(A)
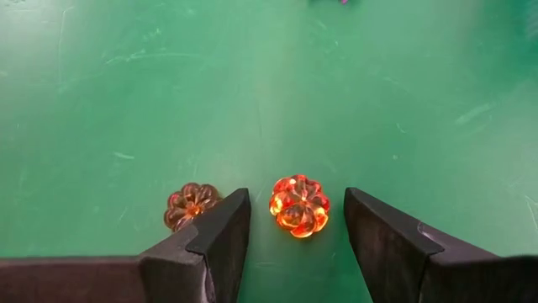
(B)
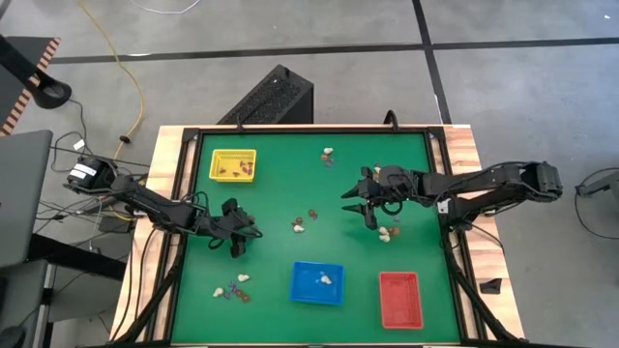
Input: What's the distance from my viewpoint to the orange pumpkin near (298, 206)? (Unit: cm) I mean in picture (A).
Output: 9.9cm
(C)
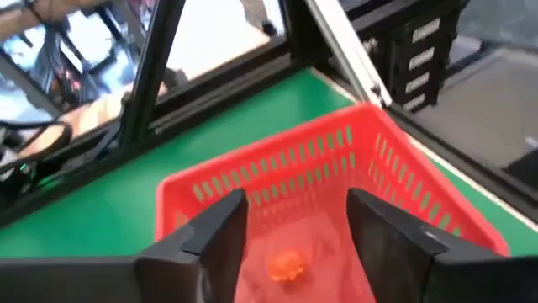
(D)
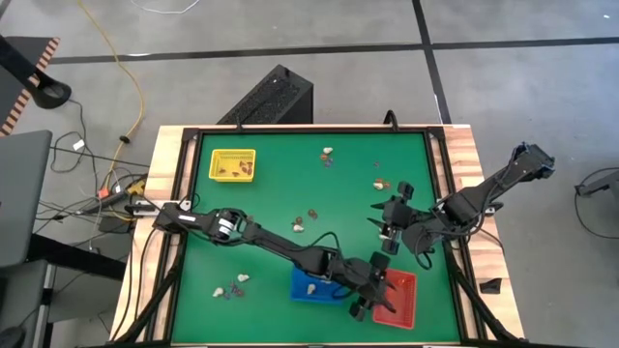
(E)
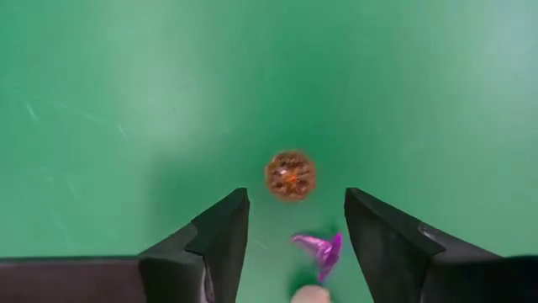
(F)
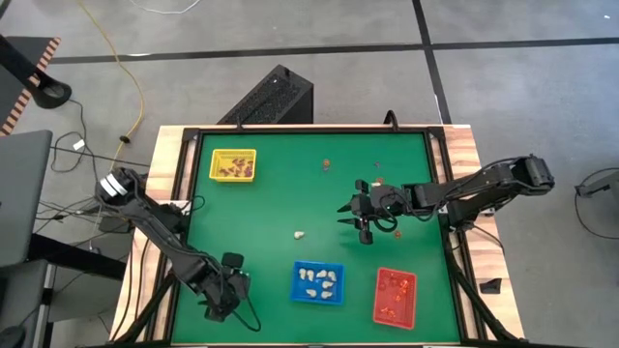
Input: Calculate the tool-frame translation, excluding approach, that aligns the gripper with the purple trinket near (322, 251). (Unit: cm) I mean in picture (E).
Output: right by 1.3cm / down by 2.7cm
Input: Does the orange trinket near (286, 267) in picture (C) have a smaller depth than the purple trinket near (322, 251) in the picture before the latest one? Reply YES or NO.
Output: NO
